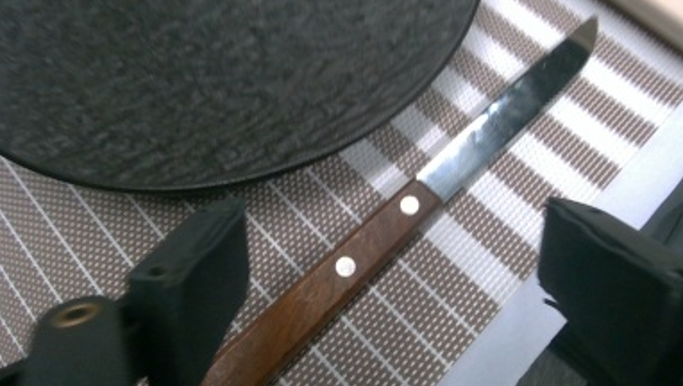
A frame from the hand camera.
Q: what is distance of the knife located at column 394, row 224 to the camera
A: About 12.4 centimetres from the camera.
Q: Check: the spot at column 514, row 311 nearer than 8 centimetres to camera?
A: no
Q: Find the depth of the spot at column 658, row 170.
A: Depth: 13.4 centimetres.
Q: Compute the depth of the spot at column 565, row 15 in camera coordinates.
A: 15.6 centimetres, roughly.
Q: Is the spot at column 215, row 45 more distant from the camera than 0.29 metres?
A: no
